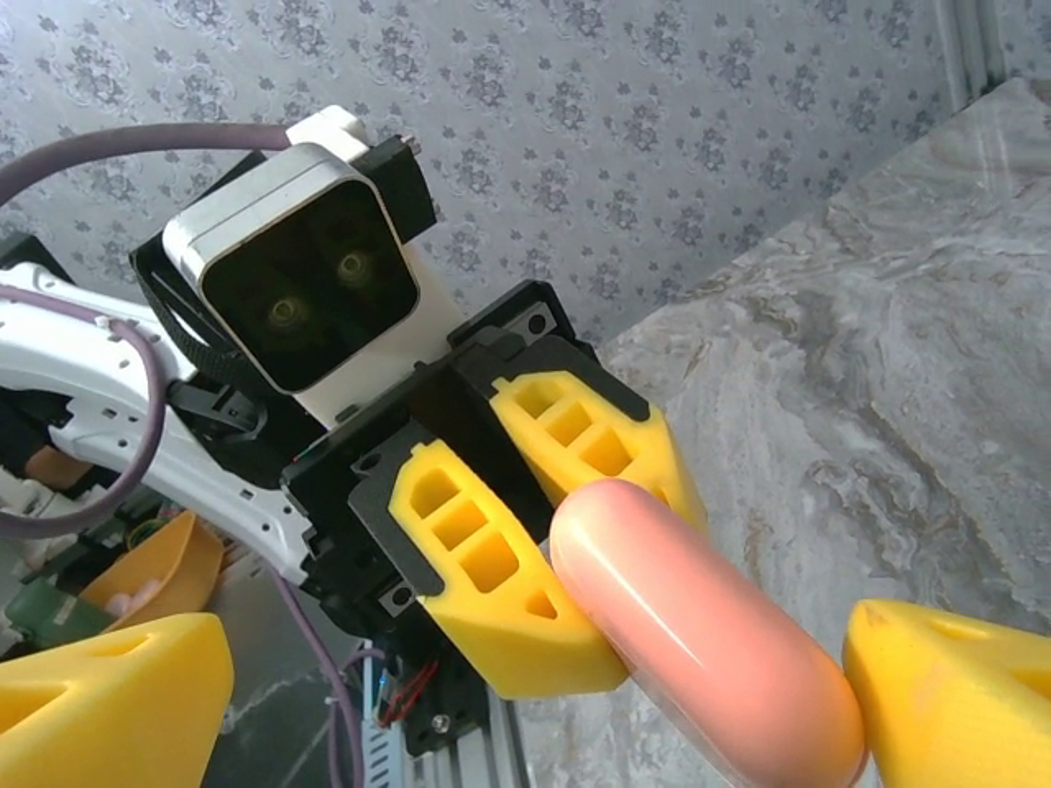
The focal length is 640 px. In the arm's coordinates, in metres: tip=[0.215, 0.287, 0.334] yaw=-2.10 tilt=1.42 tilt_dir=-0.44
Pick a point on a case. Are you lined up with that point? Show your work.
Case: at (706, 657)
Spot straight below the gripper: (585, 688)
Error right in the image ≈ 0.023 m
Error up in the image ≈ -0.008 m (measured parallel to the ground, though from here the point appears above the landing spot)
Image right, in the arm's axes = (cos(yaw), sin(yaw)) = (cos(-2.10), sin(-2.10)) = (-0.505, -0.863)
Image up, in the arm's axes = (-sin(yaw), cos(yaw)) = (0.863, -0.505)
Move = error right · image right + error up · image up = 0.023 · (-0.505, -0.863) + (-0.008) · (0.863, -0.505) = (-0.019, -0.016) m
Goal = tip + move = (0.215, 0.287) + (-0.019, -0.016) = (0.196, 0.271) m
Length of the move = √((-0.019)² + (-0.016)²) = 0.025 m
Lined up (within 0.02 m)? 0.025 ≥ 0.02, so no
